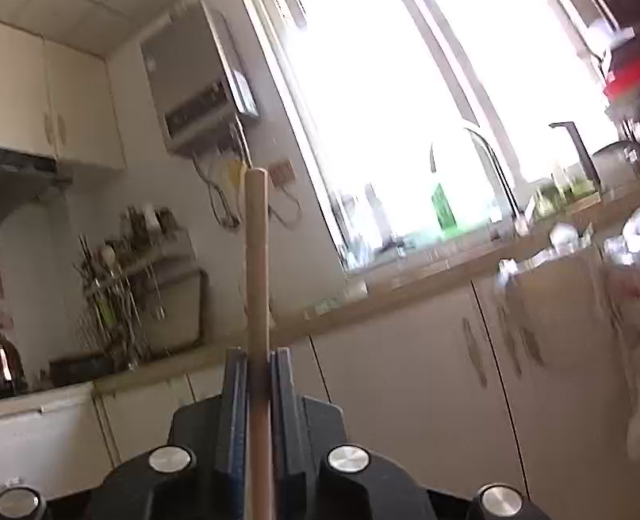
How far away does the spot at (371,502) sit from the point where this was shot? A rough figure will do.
The depth is 7 centimetres.

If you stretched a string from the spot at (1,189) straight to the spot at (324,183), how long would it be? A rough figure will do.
~119 centimetres

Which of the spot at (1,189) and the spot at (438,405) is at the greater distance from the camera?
The spot at (1,189) is deeper.

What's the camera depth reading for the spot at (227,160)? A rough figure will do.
Somewhere near 181 centimetres.

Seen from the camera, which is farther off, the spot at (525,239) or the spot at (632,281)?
The spot at (525,239), I'd say.

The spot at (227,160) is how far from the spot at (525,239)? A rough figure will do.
124 centimetres

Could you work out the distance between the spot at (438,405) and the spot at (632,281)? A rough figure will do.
48 centimetres or so.

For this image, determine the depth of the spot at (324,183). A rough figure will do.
It's roughly 175 centimetres from the lens.

